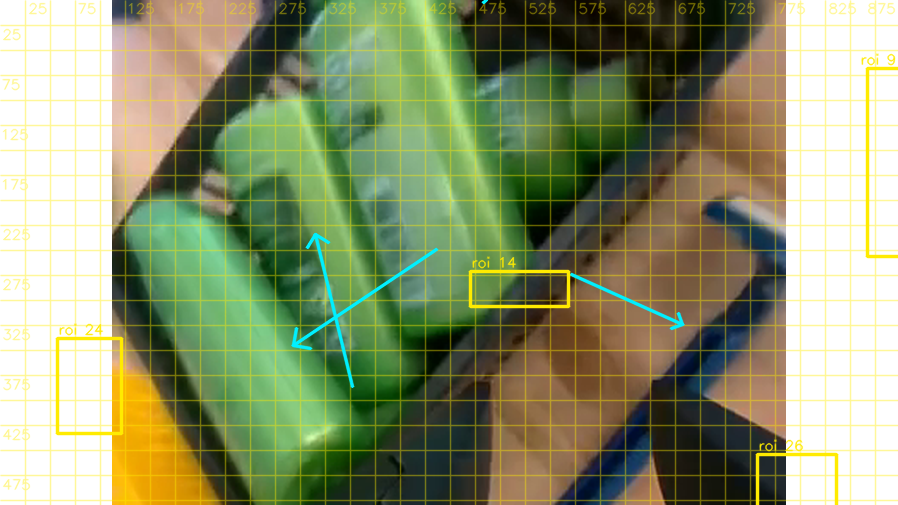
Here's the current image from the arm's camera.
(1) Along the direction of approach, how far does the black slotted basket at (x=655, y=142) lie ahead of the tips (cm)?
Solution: 0.8 centimetres
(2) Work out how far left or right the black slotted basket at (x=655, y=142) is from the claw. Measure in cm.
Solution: Right 1.2 centimetres
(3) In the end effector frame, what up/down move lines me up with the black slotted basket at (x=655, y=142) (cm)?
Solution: Up 4.8 centimetres
